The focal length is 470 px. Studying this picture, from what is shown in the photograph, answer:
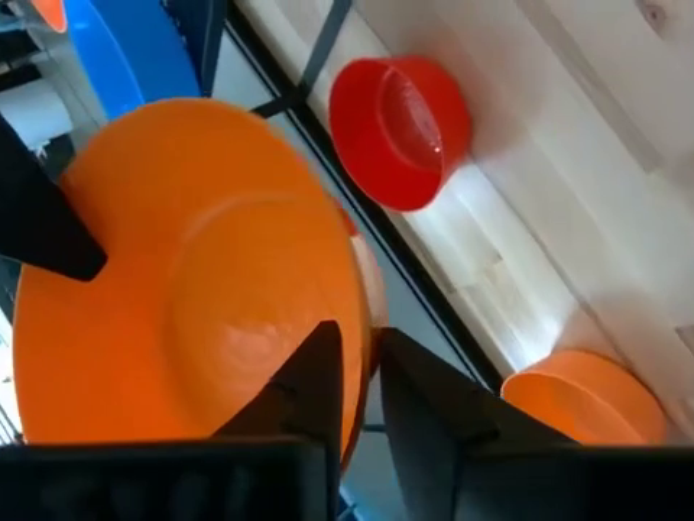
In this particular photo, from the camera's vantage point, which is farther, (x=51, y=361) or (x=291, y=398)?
(x=51, y=361)

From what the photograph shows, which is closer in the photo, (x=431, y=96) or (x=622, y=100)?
(x=622, y=100)

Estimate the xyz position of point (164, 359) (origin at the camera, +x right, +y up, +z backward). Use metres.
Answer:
(-0.063, -0.034, -0.157)

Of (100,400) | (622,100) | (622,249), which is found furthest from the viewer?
(622,249)

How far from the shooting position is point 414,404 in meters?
0.078

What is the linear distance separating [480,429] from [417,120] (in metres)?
0.339

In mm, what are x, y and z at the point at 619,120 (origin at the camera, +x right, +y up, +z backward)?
(150, 77, -265)

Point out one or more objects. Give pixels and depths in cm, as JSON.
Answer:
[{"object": "bowl", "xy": [190, 275], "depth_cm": 15.2}]

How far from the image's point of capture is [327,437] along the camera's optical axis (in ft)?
0.198

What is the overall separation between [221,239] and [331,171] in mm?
334

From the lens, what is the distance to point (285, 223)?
5.26 inches

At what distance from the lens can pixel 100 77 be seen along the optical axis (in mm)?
349

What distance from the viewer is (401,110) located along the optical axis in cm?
38.1

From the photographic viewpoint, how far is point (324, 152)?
466 mm

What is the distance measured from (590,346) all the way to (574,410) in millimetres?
71

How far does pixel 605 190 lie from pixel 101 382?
11.37 inches

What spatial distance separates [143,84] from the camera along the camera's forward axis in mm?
287

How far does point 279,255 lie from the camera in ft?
0.450
